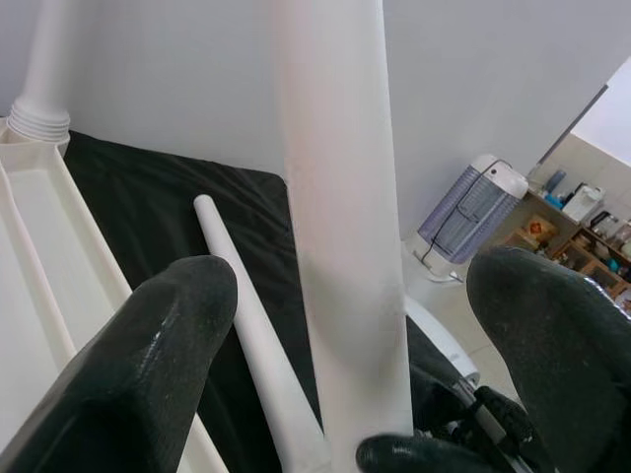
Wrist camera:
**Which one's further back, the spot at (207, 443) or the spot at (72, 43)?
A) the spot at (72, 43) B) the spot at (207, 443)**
A)

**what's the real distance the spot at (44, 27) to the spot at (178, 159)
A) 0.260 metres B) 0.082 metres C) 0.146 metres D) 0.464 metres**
A)

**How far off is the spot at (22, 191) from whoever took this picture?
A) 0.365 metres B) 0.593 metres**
A)

